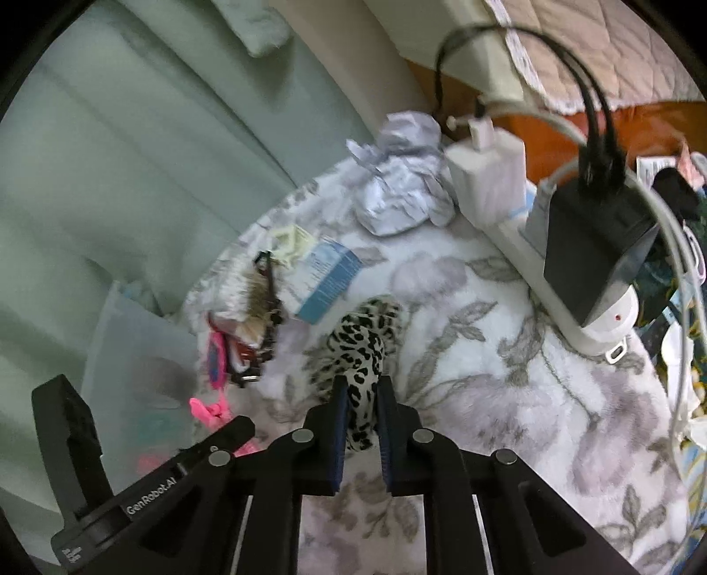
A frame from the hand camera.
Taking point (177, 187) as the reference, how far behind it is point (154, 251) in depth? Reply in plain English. How much farther point (154, 251) is than point (177, 187) from the camera: 3.9 inches.
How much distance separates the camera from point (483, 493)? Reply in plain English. From where the picture was taken, point (483, 493) is about 2.4 inches away.
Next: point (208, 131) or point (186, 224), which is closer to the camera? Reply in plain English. Of point (186, 224) and point (208, 131), the one nearer the lens is point (208, 131).
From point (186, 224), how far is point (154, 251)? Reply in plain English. Taking depth into account, point (186, 224) and point (154, 251) are 4.8 inches apart.
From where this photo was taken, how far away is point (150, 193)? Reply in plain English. The estimated depth of point (150, 193) from the camera is 13.3 inches.
